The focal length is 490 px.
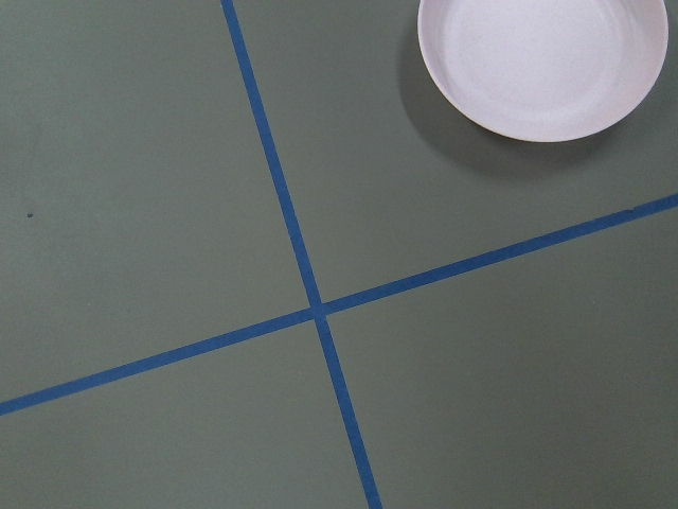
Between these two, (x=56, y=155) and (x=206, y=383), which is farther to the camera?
(x=56, y=155)

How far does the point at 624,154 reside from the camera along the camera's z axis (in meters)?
0.409

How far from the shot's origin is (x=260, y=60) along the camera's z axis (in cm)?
43.6

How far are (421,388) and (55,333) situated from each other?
1.022ft

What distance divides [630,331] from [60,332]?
0.472 m

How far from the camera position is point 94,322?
0.418 metres

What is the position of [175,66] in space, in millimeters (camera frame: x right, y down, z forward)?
(-146, -170, 439)

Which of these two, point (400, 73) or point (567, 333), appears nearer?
point (567, 333)

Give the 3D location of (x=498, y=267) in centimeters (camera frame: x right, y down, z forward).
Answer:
(13.1, 0.9, 40.5)

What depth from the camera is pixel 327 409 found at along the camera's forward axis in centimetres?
40.0

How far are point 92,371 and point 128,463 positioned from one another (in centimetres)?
8.2

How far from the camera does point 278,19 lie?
1.441 ft

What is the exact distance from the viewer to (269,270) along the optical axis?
16.33 inches

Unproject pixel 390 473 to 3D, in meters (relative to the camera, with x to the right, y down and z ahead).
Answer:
(0.041, 0.173, 0.392)

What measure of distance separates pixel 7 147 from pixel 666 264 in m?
0.574

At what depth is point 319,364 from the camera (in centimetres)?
40.4

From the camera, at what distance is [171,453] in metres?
0.402

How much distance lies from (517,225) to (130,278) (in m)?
0.329

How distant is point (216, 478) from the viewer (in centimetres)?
39.8

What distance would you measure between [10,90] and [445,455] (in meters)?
0.496

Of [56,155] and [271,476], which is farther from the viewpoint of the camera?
[56,155]
